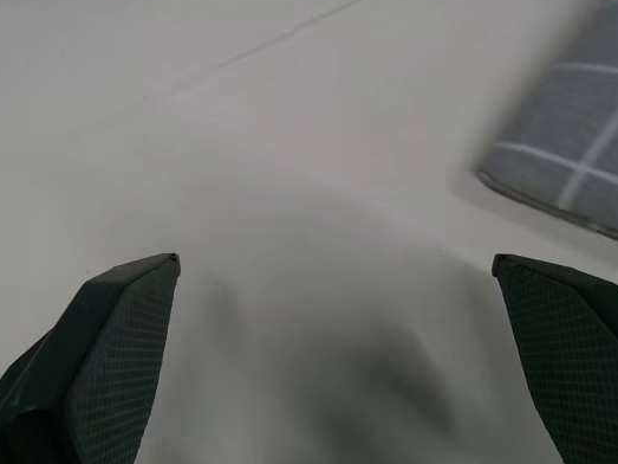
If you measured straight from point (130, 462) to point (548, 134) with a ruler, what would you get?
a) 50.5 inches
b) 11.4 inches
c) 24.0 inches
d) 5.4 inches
d) 5.4 inches
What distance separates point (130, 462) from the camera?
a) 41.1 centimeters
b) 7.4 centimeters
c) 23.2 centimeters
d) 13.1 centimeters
b) 7.4 centimeters
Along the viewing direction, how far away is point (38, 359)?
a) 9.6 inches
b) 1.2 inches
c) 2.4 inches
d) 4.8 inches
c) 2.4 inches
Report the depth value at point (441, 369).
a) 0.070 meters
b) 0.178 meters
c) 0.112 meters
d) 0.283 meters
c) 0.112 meters
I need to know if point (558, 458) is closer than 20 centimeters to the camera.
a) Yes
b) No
a) Yes
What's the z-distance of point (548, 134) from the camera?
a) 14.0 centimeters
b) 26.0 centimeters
a) 14.0 centimeters
